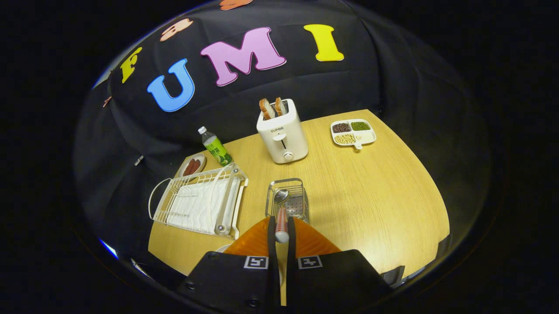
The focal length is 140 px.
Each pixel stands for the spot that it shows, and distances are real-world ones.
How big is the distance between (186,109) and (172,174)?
626 mm

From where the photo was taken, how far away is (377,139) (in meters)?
0.395

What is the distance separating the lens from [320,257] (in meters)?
0.063

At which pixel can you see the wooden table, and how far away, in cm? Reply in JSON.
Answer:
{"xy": [371, 196], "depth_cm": 27.9}

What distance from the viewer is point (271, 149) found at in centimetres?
41.9

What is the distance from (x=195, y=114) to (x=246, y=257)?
0.811 m

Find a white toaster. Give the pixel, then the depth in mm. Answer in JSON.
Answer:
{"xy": [283, 133], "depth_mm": 374}

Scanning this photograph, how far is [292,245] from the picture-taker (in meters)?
0.086

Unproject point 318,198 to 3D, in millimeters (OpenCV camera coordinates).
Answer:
(84, 99, 331)

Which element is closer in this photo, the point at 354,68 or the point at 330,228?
the point at 330,228

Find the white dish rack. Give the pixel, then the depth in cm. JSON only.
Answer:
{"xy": [196, 203], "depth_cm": 43.8}

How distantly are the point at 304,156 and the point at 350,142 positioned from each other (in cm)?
15.9

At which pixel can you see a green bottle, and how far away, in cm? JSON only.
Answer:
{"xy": [214, 148], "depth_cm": 48.4}

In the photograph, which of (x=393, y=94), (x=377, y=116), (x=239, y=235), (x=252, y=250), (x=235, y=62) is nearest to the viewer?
(x=252, y=250)

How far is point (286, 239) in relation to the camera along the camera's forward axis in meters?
0.103

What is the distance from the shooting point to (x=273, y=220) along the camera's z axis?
0.128 metres

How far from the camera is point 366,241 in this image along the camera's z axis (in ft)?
0.678

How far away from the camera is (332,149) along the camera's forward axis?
0.438 meters

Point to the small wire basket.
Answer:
(300, 201)

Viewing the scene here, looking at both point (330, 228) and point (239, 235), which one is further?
point (239, 235)

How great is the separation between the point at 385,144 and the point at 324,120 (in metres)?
0.299

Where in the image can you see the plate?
[224, 248]

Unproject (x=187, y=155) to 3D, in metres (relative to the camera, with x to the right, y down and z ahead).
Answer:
(-0.678, -0.059, 0.850)
